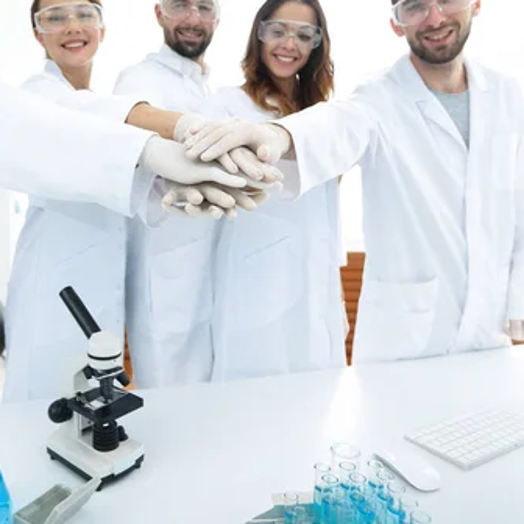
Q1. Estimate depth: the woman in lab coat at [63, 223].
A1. Approximately 1.51 metres.

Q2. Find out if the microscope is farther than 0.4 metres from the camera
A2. yep

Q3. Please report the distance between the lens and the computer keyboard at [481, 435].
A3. 1.09 metres.

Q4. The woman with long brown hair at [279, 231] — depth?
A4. Approximately 1.60 metres.

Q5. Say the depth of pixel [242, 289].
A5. About 1.61 metres from the camera.

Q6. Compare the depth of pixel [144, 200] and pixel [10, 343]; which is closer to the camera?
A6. Pixel [144, 200], I think.

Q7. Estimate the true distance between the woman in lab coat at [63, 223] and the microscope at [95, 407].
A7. About 0.63 metres apart.

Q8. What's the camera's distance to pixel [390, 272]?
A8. Around 1.59 metres.

